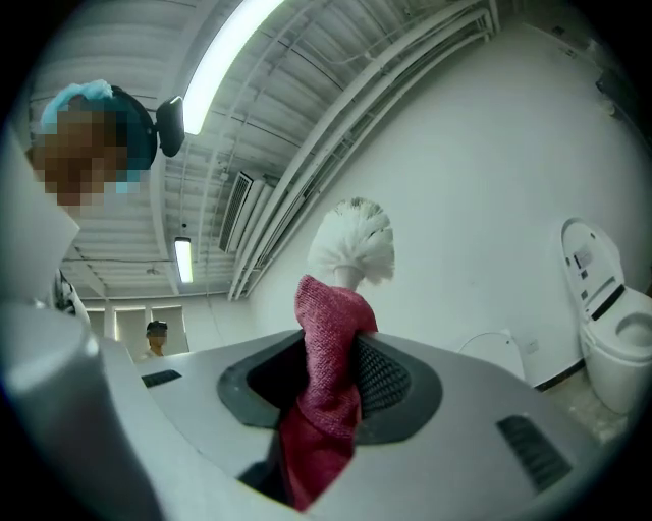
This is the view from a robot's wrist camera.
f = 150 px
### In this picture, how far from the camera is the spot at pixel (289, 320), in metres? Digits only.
2.24

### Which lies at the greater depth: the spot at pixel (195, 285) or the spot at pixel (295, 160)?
spot at pixel (195, 285)

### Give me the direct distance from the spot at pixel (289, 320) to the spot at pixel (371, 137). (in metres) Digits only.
2.59

